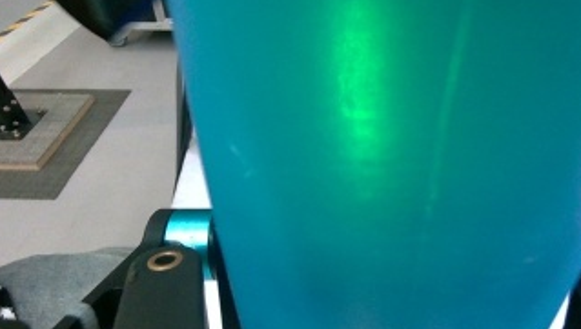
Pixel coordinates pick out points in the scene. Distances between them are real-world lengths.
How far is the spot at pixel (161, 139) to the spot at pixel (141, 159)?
0.13 m.
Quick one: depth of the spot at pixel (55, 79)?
1.90 m.
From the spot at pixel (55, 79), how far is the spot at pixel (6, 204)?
0.82 m.
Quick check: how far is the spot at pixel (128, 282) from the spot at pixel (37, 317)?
0.33 m.
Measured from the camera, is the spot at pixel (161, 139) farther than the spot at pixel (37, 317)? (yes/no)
Yes.
